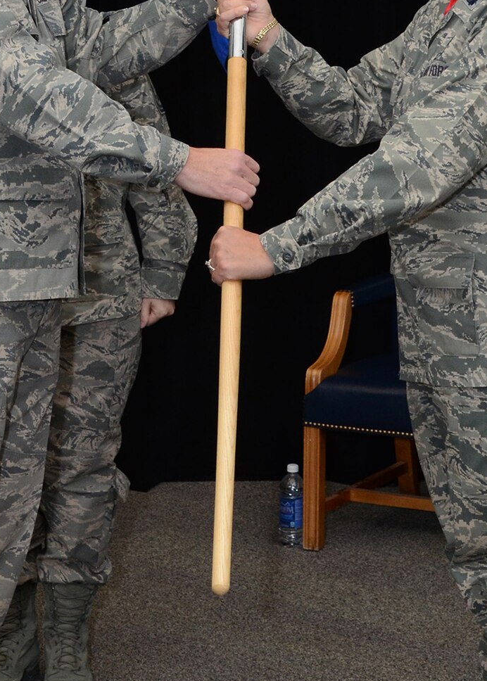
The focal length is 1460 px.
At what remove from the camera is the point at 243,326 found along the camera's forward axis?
477cm

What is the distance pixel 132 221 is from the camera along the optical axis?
449cm

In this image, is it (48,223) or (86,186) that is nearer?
(48,223)

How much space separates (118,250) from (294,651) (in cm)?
101

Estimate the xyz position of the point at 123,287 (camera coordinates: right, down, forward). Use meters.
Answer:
(-0.26, -0.12, 3.16)

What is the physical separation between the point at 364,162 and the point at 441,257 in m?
0.25

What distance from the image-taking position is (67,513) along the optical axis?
123 inches

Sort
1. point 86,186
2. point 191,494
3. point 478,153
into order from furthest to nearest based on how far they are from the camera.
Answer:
point 191,494 → point 86,186 → point 478,153

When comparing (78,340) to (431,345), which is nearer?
(431,345)

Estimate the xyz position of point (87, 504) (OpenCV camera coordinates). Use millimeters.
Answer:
(-333, 350, 3139)

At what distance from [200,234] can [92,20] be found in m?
2.10

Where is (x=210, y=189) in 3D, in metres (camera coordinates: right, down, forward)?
(-0.05, -0.24, 2.27)

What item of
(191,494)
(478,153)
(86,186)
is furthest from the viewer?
(191,494)

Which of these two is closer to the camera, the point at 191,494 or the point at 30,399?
the point at 30,399

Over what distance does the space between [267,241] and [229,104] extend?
328 millimetres

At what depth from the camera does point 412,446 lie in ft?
14.7

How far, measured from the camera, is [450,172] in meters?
2.17

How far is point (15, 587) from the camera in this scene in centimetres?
263

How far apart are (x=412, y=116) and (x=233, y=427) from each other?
0.57 metres

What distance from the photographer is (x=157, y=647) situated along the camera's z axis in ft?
11.2

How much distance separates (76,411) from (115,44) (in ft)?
2.68

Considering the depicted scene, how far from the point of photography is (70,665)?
3.09 meters

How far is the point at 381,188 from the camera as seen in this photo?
2.17 meters
